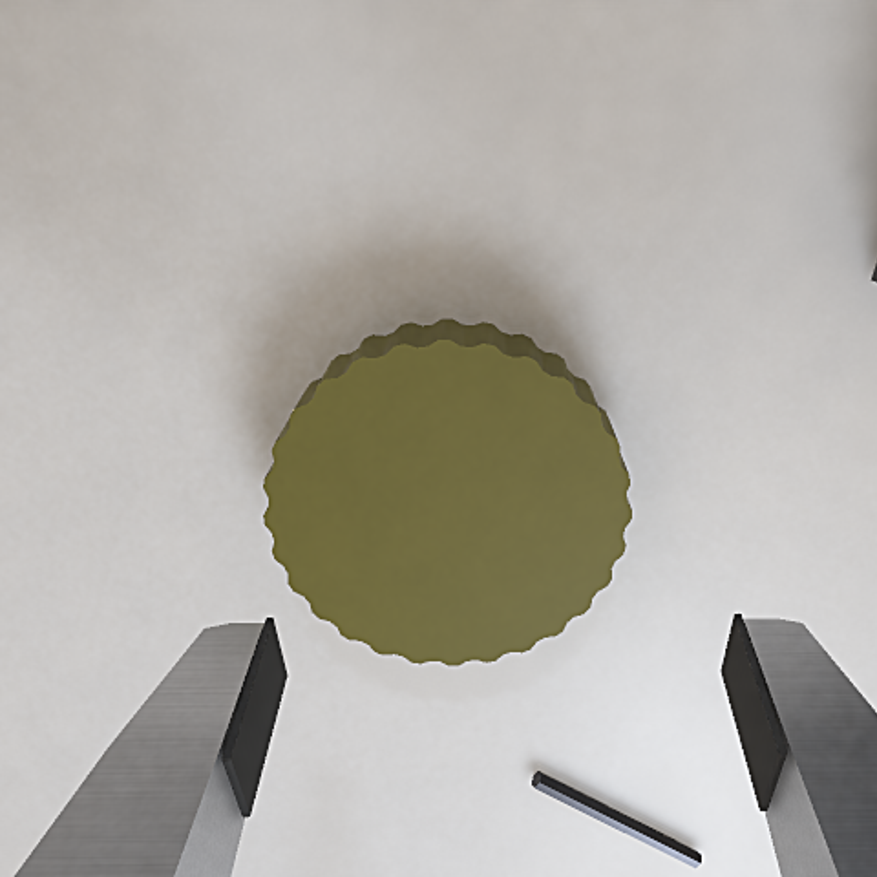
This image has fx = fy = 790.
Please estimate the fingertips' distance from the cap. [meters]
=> about 0.030 m
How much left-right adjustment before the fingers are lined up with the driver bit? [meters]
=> right: 0.023 m
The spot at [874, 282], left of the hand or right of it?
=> right
